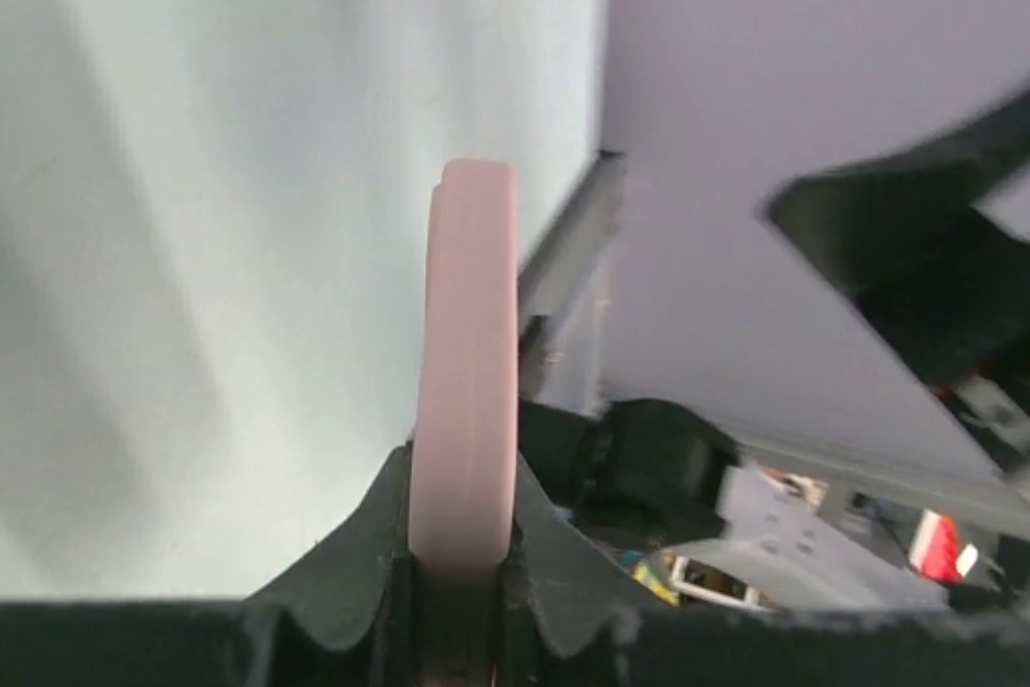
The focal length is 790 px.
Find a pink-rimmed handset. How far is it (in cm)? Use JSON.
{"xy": [466, 418], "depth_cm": 9.7}
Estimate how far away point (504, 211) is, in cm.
12.0
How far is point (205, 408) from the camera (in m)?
0.25
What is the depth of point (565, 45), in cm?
49.2
